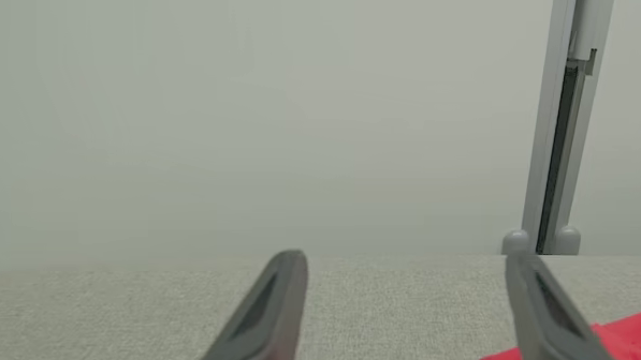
The camera is separated from the spot at pixel column 477, row 95 by 713 mm.
The camera depth at the spot at pixel column 515, row 70 is 695 mm.
Looking through the camera, the spot at pixel column 419, row 46 is about 701 mm away.
From where the picture was taken, the spot at pixel column 622, row 196 is about 749 mm away.
distance from the spot at pixel column 515, row 70 to the spot at pixel column 419, row 46 is roughly 134 mm
Seen from the camera, the spot at pixel column 272, row 53 lies at a depth of 728 mm.
